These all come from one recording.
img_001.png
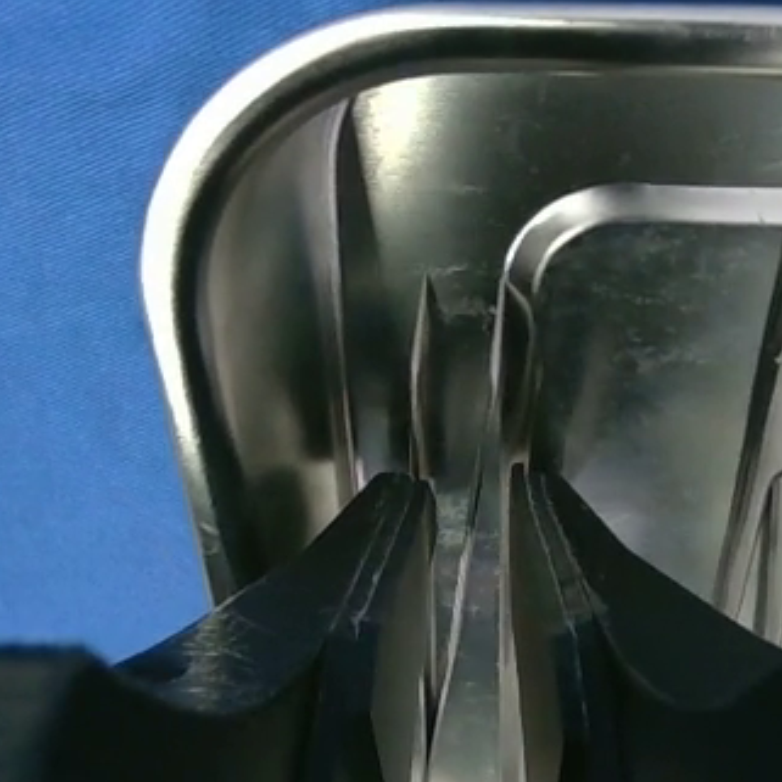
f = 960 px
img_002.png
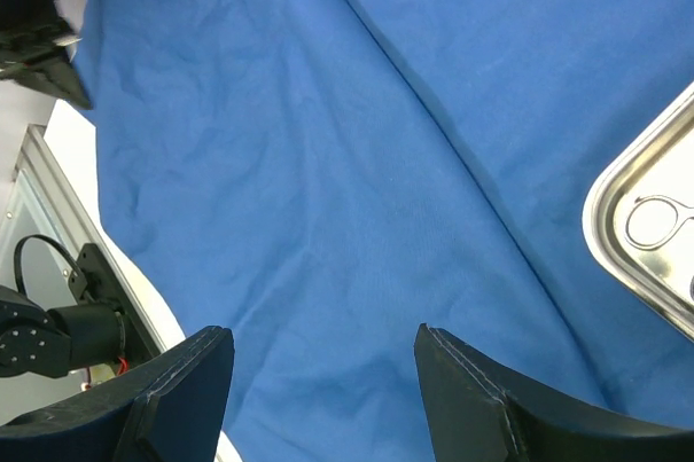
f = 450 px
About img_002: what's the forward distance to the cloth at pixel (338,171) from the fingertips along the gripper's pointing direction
16.2 cm from the fingertips.
